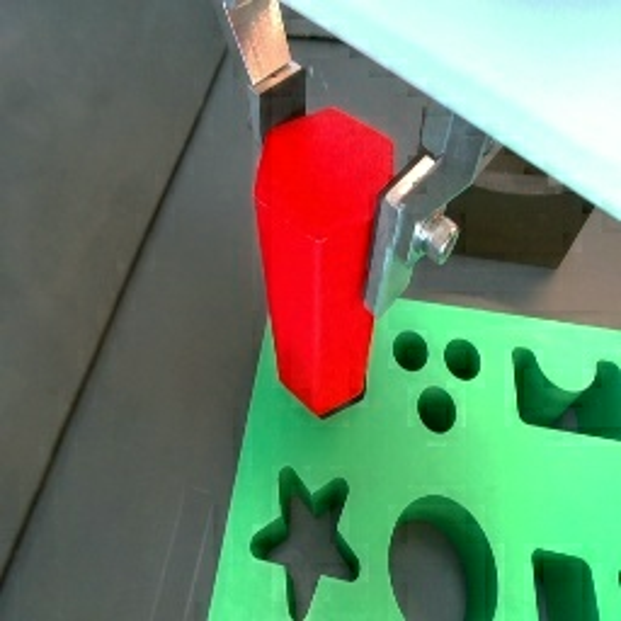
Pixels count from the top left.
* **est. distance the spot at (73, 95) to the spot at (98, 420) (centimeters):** 20.9
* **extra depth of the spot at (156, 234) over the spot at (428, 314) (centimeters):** 11.2
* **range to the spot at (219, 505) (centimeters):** 25.4
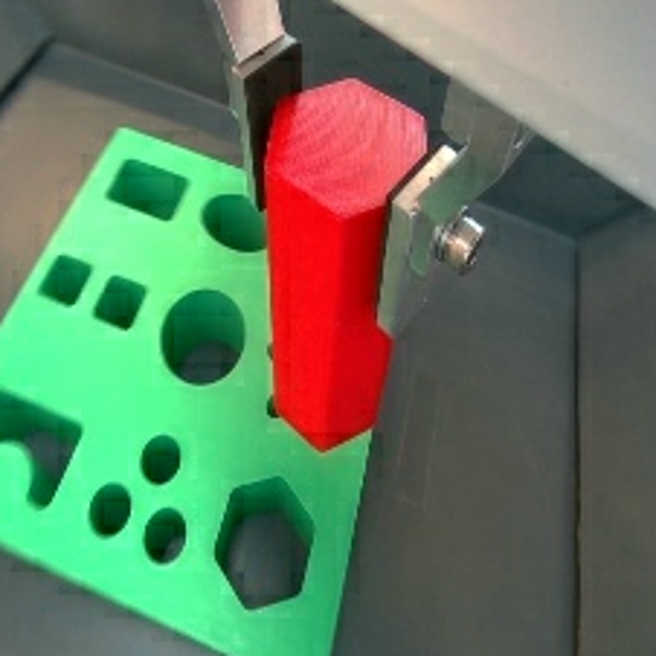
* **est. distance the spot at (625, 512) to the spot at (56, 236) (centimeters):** 39.2
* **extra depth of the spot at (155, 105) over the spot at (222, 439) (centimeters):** 17.6
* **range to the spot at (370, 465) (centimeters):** 31.1
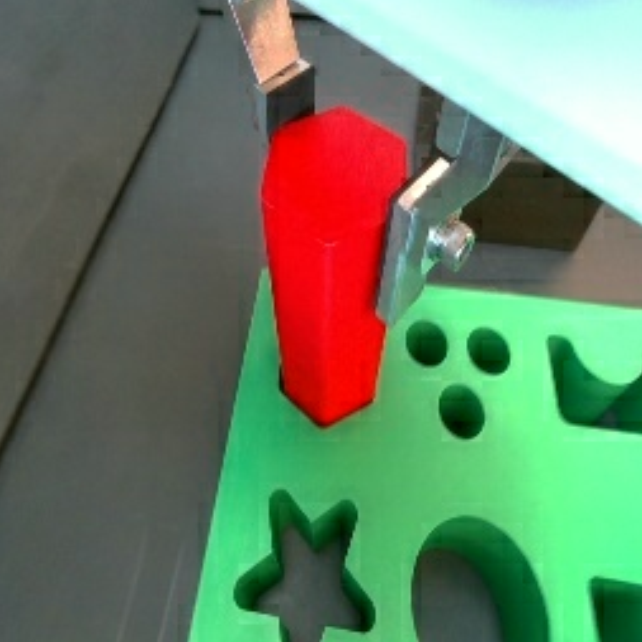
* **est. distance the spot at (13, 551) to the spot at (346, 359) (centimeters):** 20.2
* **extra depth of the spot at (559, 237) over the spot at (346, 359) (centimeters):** 14.0
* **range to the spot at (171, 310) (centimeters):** 27.7
